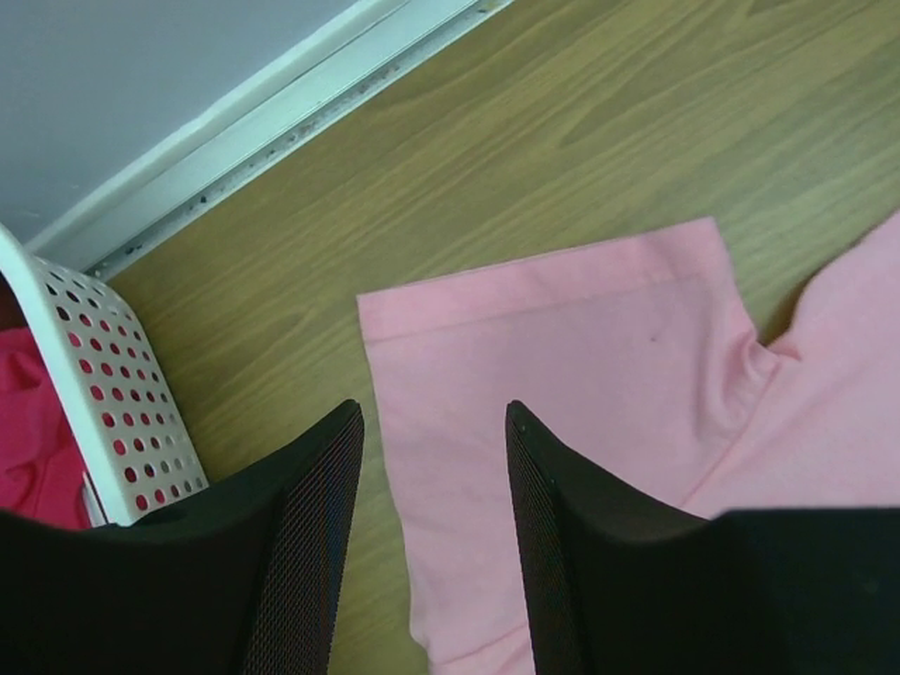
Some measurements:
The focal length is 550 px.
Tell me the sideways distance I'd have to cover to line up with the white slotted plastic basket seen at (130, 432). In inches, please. left by 5.0 inches
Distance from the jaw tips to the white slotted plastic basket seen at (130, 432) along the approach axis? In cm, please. 3.1 centimetres
